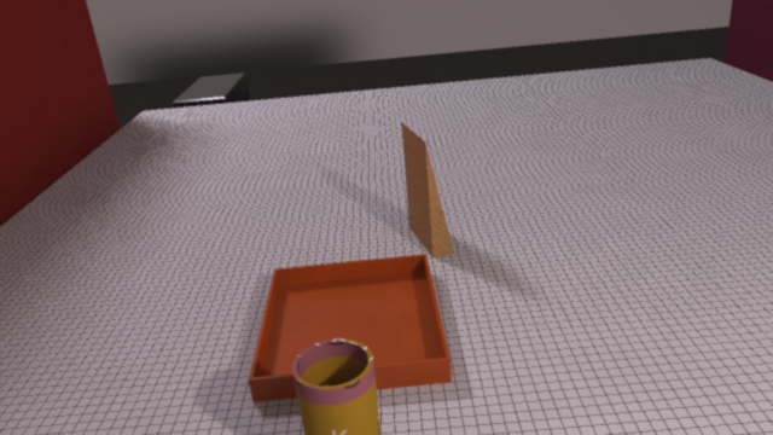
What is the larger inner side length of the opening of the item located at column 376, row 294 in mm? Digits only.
156
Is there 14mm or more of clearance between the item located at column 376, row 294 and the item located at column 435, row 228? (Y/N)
Y
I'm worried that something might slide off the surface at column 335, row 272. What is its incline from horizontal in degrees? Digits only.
90
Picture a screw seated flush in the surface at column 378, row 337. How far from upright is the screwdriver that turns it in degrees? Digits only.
0
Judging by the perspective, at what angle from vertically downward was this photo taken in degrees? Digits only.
66
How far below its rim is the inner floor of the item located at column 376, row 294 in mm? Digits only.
17
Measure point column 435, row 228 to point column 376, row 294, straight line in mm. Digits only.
93
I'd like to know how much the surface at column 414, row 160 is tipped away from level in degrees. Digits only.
90
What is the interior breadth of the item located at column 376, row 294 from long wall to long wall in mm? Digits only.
137
